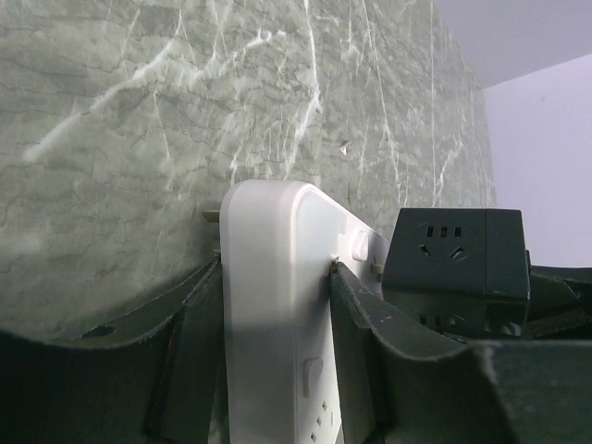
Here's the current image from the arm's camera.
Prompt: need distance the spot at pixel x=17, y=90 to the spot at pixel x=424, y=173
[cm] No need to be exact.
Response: 36 centimeters

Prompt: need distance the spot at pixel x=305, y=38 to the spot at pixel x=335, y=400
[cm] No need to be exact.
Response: 22 centimeters

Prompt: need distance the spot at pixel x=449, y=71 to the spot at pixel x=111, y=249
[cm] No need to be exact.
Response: 57 centimeters

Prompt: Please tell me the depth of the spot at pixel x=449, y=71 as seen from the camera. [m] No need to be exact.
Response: 0.54 meters

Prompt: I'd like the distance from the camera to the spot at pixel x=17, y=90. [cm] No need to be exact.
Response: 11 centimeters

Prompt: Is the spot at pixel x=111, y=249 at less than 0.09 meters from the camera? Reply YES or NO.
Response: NO

